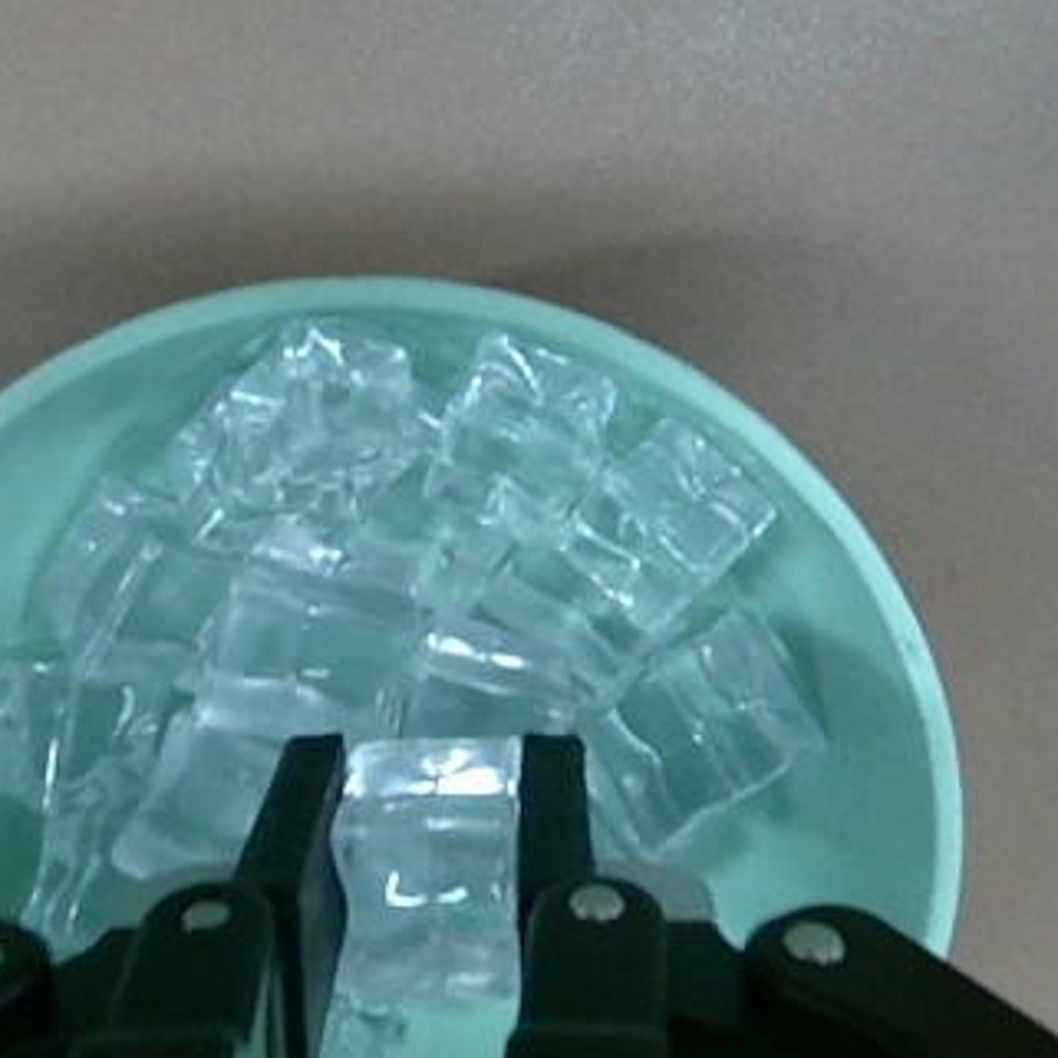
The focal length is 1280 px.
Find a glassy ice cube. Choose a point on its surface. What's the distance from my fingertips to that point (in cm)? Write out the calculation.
Where the fingertips would meet: at (431, 809), depth ≈ 16.4 cm
Glassy ice cube: at (423, 832), depth ≈ 14.3 cm
Ahead = object depth - fingertip depth = 14.3 - 16.4 = -2.1 cm
Right of the fingertips ≈ 0.1 cm
Down from the fingertips ≈ -0.5 cm
Distance = √(ahead² + right² + down²) = √((-2.1)² + 0.1² + (-0.5)²) = 2.2 cm
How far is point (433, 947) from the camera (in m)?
0.14
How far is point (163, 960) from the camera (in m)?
0.11
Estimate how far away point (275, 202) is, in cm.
18.9
